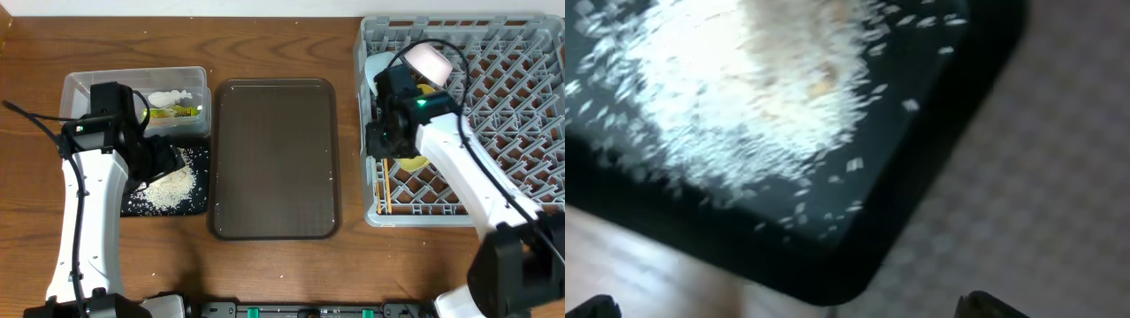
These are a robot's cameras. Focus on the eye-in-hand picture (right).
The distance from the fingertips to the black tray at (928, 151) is 15.6 centimetres.
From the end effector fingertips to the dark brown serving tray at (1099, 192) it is 25.3 centimetres.
